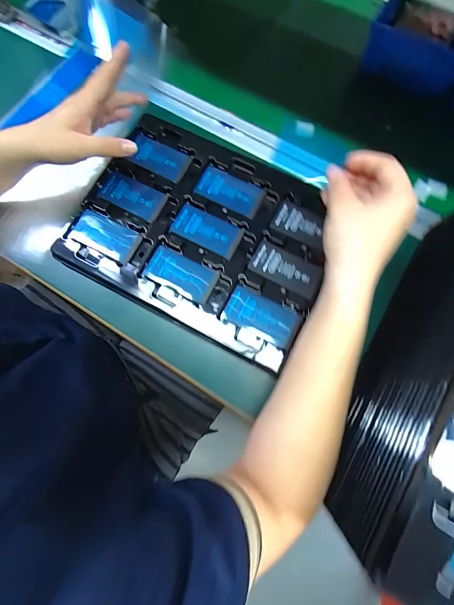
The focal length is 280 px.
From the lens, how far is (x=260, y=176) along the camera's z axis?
0.365m

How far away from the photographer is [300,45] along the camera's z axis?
45.5 centimetres

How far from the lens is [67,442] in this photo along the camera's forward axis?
0.651ft

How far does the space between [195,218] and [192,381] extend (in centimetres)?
20.0

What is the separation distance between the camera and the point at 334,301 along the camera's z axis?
0.823ft

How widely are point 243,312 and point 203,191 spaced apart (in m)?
0.165

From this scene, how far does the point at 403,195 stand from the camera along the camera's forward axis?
0.224 metres

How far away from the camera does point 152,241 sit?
35.1cm

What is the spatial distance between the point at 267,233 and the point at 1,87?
590 millimetres

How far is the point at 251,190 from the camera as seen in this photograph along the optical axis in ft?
1.197

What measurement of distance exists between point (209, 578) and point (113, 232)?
1.123 feet

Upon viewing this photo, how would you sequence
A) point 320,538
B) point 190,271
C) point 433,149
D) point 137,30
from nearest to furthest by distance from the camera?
point 190,271 → point 137,30 → point 433,149 → point 320,538

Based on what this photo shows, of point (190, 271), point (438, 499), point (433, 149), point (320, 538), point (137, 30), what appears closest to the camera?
point (438, 499)

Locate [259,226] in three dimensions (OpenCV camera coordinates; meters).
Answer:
(0.040, -0.094, 0.348)

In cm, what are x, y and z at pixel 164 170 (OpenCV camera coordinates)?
(-8.3, -17.5, 37.7)

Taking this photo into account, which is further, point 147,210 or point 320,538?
point 320,538

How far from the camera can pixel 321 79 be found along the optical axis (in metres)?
0.501

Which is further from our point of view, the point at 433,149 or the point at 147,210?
the point at 433,149

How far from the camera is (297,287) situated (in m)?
0.334

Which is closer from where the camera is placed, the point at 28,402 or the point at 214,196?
the point at 28,402

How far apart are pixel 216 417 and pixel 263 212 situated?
32.6 cm

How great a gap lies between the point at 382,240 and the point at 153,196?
0.904ft

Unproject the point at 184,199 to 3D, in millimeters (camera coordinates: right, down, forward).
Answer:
(-54, -130, 358)
